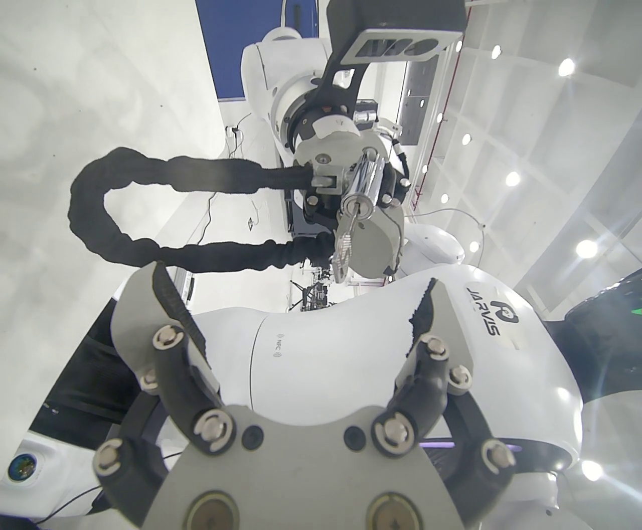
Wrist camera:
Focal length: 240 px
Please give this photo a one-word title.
Robot

Of the spot at x=357, y=205 and the point at x=92, y=264, which lies nearer to the camera?
The spot at x=357, y=205

Report the depth value at the point at x=274, y=201. (in m) A rough figure will do.
3.5 metres

Let me know the depth of the point at x=135, y=32. (in m) A rough figure will do.
0.3 metres

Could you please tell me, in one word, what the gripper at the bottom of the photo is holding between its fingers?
Nothing

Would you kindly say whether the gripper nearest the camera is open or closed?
The gripper is open, with a wide gap between its two fingers.

